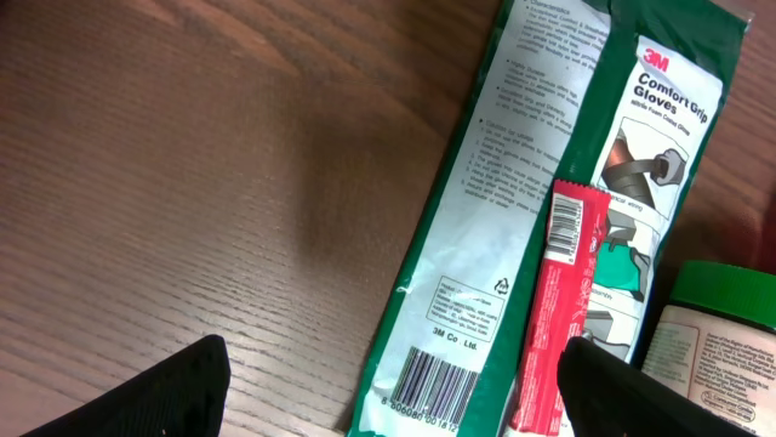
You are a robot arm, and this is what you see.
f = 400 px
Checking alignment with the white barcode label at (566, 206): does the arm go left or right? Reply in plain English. In this image, the white barcode label at (566, 206) sits on the gripper's right.
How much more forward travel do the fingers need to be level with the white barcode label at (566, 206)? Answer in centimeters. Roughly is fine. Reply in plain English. Looking down the gripper's axis, the fingertips are behind the white barcode label at (566, 206) by 11 centimeters.
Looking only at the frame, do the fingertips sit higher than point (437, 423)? Yes.
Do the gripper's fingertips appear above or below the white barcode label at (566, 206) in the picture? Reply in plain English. The gripper's fingertips appear below the white barcode label at (566, 206) in the picture.
